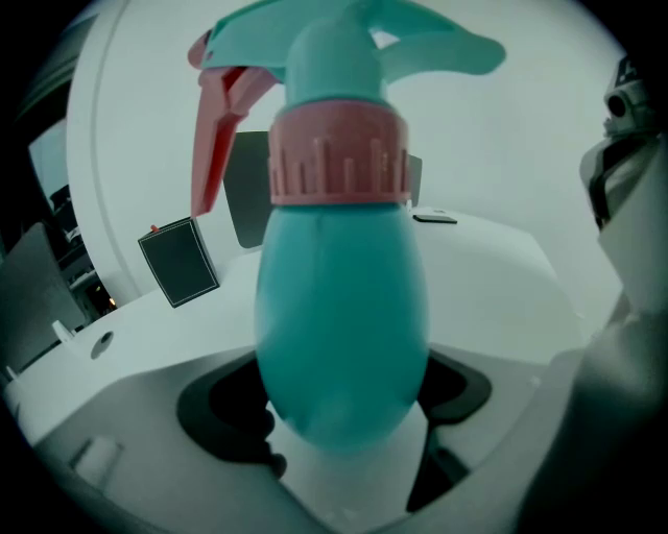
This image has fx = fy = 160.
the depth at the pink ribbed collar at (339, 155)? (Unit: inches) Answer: The camera is 1.8 in from the pink ribbed collar at (339, 155).
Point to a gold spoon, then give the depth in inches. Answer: I can't find the gold spoon in this picture.
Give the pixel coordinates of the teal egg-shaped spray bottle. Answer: (342, 312)
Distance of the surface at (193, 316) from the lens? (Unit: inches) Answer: Roughly 6.6 in.
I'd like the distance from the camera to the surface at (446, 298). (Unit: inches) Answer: It's roughly 7.3 in from the lens.
